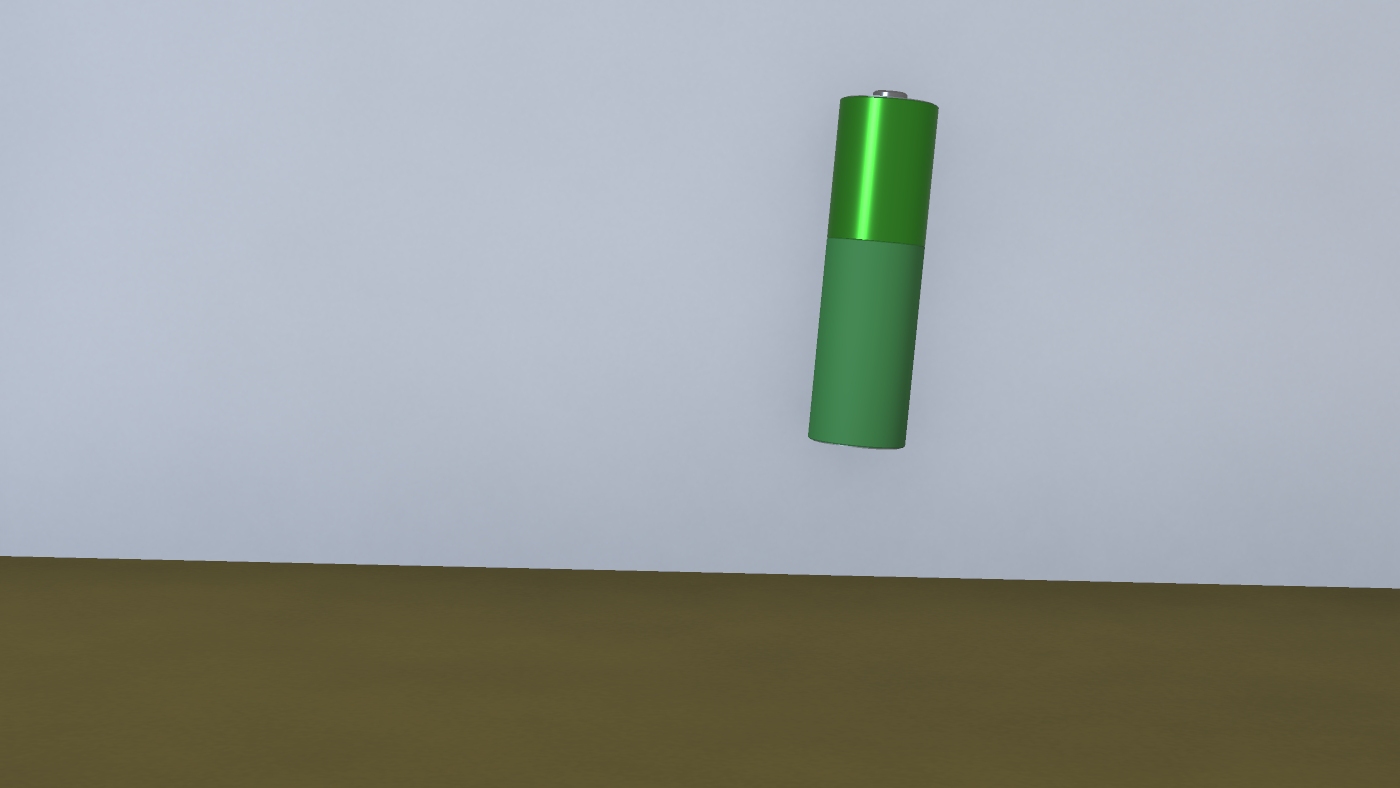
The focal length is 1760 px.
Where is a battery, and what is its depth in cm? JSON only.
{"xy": [873, 270], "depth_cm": 25.0}
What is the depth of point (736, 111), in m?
0.26
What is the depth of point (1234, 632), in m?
0.23
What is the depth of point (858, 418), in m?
0.25
